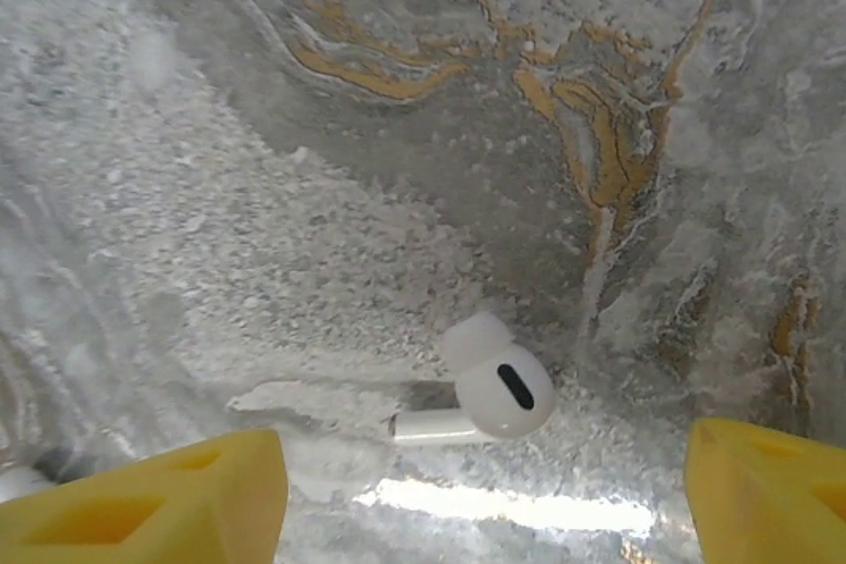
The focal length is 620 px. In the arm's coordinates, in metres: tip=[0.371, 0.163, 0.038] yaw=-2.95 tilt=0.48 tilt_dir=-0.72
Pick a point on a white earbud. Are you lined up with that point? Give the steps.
White earbud: at (483, 390)
Where the gripper would land: (494, 439)
Error right in the image ~ -0.003 m
Error up in the image ~ 0.008 m
Image right, in the arm's axes = (cos(yaw), sin(yaw)) = (cos(-2.95), sin(-2.95)) = (-0.982, -0.190)
Image up, in the arm's axes = (-sin(yaw), cos(yaw)) = (0.190, -0.982)
Move = error right * image right + error up * image up = -0.003 * (-0.982, -0.190) + 0.008 * (0.190, -0.982) = (0.004, -0.007) m
New position = tip + move = (0.371, 0.163) + (0.004, -0.007) = (0.375, 0.156) m
Distance to move = sqrt(0.004**2 + (-0.007)**2) = 0.008 m
Lined up (within 0.02 m)? 0.008 < 0.02, so yes
